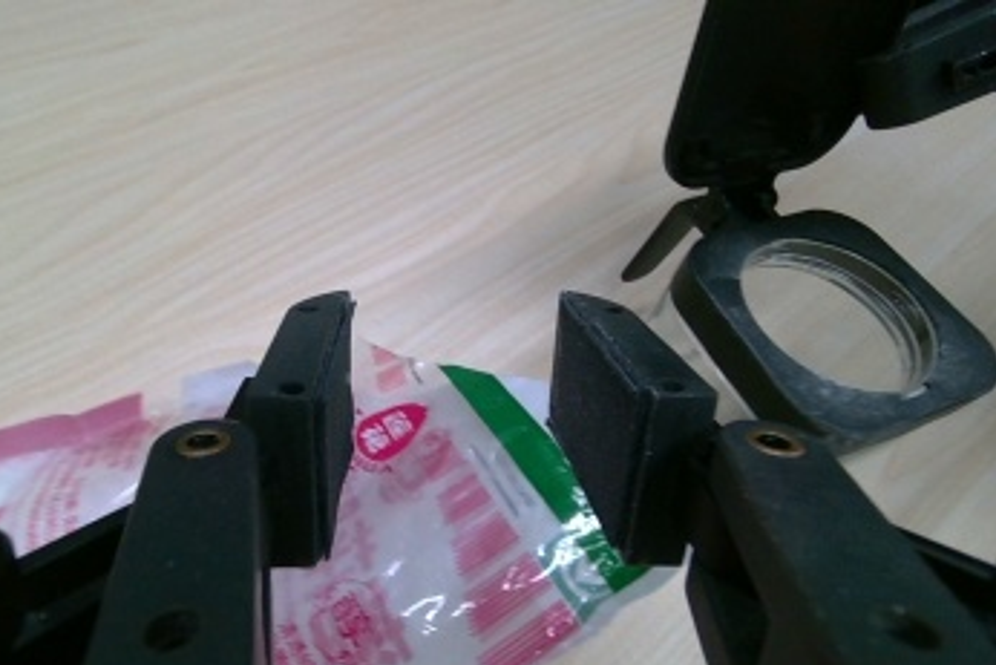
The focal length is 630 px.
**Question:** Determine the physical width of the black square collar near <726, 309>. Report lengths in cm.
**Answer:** approx. 7.7 cm

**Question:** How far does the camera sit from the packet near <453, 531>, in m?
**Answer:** approx. 0.157 m

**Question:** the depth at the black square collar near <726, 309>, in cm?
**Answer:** approx. 17.8 cm

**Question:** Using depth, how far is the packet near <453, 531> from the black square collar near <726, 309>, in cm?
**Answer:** approx. 10.0 cm

